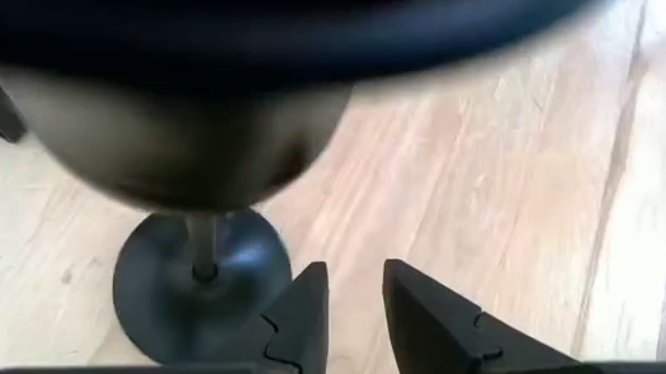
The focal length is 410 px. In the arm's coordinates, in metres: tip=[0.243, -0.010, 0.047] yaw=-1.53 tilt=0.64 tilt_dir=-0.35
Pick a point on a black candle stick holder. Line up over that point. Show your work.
Black candle stick holder: at (199, 280)
Where the gripper would land: (298, 283)
Error right in the picture ~ -0.039 m
Error up in the picture ~ 0.001 m
Picture right, in the arm's axes = (cos(yaw), sin(yaw)) = (cos(-1.53), sin(-1.53)) = (0.041, -0.999)
Picture up, in the arm's axes = (-sin(yaw), cos(yaw)) = (0.999, 0.041)
Move = error right * picture right + error up * picture up = -0.039 * (0.041, -0.999) + 0.001 * (0.999, 0.041) = (-0.001, 0.039) m
Target = tip + move = (0.243, -0.010) + (-0.001, 0.039) = (0.242, 0.029) m
Length of the move = sqrt((-0.001)**2 + 0.039**2) = 0.039 m
Lined up before moving (within 0.02 m)? 0.039 >= 0.02, so no
